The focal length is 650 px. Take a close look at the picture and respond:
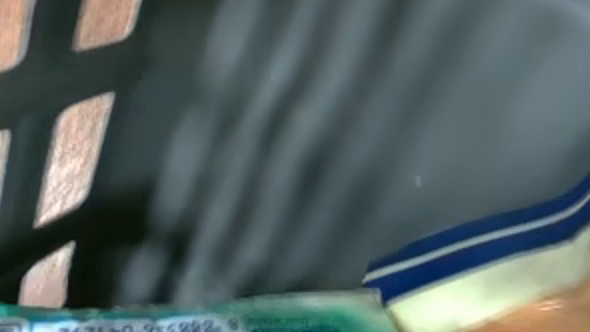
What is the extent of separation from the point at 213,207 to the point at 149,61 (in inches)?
1.37

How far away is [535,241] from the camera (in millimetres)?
107

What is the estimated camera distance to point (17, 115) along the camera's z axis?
3.66 inches

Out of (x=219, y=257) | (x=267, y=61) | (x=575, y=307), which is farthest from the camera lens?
(x=219, y=257)

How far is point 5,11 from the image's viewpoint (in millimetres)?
81

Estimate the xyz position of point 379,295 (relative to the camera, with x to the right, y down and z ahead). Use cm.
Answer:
(1.6, 2.4, 12.3)

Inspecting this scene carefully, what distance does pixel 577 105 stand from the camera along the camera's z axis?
4.07 inches

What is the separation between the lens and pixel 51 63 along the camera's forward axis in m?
0.09

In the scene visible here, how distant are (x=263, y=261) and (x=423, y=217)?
0.04 meters

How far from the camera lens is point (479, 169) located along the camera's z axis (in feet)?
0.37

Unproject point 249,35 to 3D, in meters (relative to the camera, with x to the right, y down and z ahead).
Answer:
(-0.008, -0.024, 0.119)

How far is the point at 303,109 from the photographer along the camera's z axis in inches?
4.76

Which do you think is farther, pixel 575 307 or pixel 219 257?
pixel 219 257

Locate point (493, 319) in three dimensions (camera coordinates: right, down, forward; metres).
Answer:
(0.033, 0.025, 0.108)

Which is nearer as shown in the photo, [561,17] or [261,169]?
[561,17]

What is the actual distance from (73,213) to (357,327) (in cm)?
5.7

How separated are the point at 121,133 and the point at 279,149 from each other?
0.03m

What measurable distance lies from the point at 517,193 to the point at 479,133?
0.01 meters

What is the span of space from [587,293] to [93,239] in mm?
93

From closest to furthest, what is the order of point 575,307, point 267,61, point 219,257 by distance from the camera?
point 575,307
point 267,61
point 219,257

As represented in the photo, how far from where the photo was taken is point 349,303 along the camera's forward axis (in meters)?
0.12

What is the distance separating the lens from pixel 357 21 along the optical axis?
0.366 ft

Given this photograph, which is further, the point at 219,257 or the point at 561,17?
the point at 219,257
